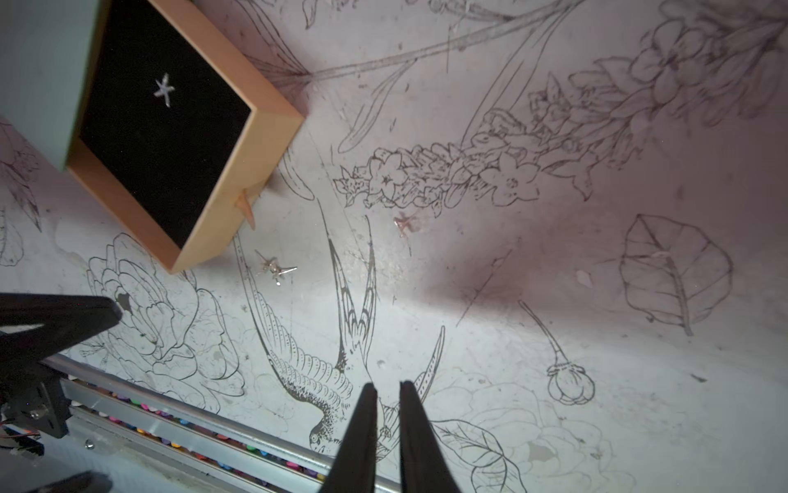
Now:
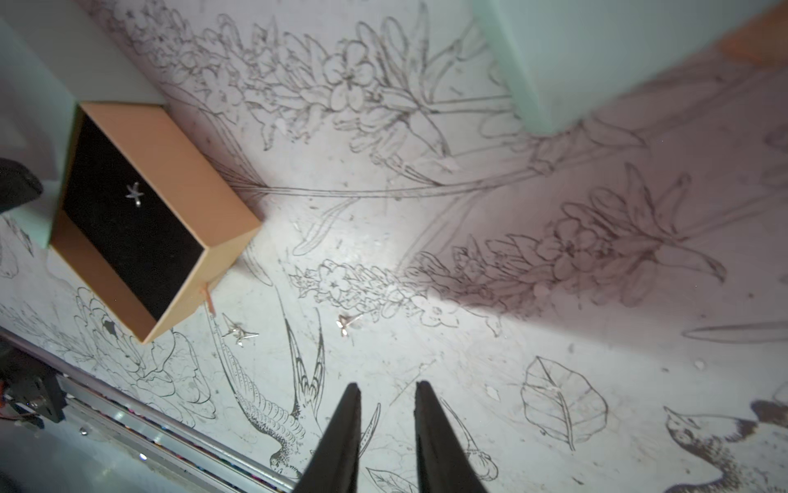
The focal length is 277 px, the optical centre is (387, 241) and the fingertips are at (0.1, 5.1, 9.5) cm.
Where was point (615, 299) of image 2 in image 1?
[732, 113]
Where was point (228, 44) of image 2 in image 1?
out of view
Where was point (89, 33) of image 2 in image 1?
out of view
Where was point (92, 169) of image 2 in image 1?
[117, 72]
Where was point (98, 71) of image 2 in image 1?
out of view
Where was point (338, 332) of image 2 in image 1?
[392, 241]
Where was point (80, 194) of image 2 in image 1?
[101, 109]
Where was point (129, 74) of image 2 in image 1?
out of view
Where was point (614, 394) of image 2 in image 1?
[739, 243]
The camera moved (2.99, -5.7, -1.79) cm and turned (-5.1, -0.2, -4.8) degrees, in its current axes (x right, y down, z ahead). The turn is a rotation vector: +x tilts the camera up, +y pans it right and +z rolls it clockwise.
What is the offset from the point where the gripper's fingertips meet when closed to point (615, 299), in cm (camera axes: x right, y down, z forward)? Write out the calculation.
Same point in image 1: (732, 113)
Lens distortion: small
Without the rotation = (732, 113) rotated by (5.1, 0.2, 4.8) degrees = (760, 113)
Disparity in y = 113 − 299 = -186 px
Pixels from centre = 113 − 241 = -128 px
Depth = (focal length × move down − pixels from centre × move ahead) ÷ disparity = (277 × (-5.7) − (-128) × (-1.79)) ÷ (-186) = (-1578.9 − 229.12) ÷ (-186) = -1808.02 ÷ (-186) = 9.7 cm
Right of the camera = (x − centre x) × depth ÷ focal length = (615 − 387) × 9.7 ÷ 277 = 8.0 cm
Down from the camera = (y − centre y) × depth ÷ focal length = (299 − 241) × 9.7 ÷ 277 = 2.0 cm
Offset = (right, down, depth) − fingertips = (8.0, 2.0, 9.7) − (0.1, 5.1, 9.5) = (7.9, -3.1, 0.2) cm
Between the fingers? no
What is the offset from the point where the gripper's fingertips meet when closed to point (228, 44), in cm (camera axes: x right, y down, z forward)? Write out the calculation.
Same point in image 1: out of view, so can't triangulate
Depth ≈ 11.5 cm
Right of the camera ≈ -6.6 cm
Down from the camera ≈ -7.6 cm
Offset = (right, down, depth) − fingertips = (-6.6, -7.6, 11.5) − (0.1, 5.1, 9.5) = (-6.7, -12.7, 2.0) cm
Between the fingers? no
